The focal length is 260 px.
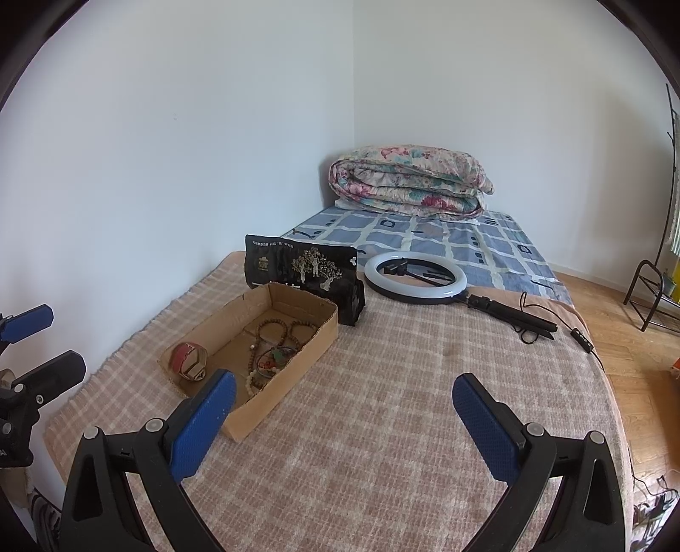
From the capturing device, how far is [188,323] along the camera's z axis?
0.48 metres

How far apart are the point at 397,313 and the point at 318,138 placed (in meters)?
0.95

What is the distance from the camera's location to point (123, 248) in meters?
0.39

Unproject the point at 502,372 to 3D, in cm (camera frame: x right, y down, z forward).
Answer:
(26.8, 12.8, 36.4)

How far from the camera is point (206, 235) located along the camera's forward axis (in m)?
0.62

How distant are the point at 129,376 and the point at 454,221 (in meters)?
1.27

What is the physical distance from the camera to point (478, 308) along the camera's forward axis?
1.650 ft

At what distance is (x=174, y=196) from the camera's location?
485 mm

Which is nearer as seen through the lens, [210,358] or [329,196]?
[210,358]

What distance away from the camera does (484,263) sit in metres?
0.74

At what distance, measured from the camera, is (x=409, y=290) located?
1.728 ft

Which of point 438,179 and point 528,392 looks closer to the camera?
point 528,392

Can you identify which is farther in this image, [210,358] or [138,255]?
[138,255]

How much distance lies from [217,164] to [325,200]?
740 mm

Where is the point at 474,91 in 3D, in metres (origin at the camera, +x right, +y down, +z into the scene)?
(0.768, -1.181, 1.024)

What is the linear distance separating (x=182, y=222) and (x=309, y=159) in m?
0.69

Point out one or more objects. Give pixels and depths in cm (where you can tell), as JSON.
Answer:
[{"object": "ring light", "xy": [415, 278]}, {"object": "blue checked bed", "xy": [425, 238], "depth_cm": 90.4}, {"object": "folded floral quilt", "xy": [410, 181], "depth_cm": 106.3}]

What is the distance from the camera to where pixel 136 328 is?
0.45 m
